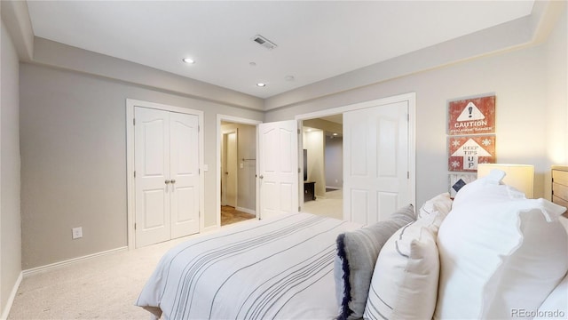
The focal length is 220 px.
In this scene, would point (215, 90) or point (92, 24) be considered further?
point (215, 90)

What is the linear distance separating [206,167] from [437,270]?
364 centimetres

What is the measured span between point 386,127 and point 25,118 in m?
4.23

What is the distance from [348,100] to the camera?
3.39m

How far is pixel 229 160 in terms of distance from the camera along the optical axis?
5871mm

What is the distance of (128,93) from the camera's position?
3025 mm

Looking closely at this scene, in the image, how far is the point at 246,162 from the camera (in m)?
5.34

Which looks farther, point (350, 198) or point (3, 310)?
point (350, 198)

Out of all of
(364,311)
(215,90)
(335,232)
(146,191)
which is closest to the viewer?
(364,311)

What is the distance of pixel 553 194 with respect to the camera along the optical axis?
1.60 meters

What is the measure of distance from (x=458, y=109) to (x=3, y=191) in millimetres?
4251

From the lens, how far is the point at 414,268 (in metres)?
0.70

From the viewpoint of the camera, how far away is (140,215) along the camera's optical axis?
313 cm

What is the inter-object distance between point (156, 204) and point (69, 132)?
1.36 m

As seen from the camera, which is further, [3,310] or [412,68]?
[412,68]

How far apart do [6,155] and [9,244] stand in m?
0.76

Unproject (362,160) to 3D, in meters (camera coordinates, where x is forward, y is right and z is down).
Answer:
(3.21, 1.15, 0.01)

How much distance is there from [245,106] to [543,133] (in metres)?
3.99

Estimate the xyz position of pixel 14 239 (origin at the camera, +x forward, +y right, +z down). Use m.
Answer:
(2.04, -2.51, 0.74)

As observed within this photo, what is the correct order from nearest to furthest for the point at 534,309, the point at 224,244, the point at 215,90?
the point at 534,309, the point at 224,244, the point at 215,90

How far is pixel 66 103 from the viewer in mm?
2590

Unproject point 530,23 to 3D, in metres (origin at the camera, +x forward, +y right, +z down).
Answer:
(1.96, 2.21, -1.22)

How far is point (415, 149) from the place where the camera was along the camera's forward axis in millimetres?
2736
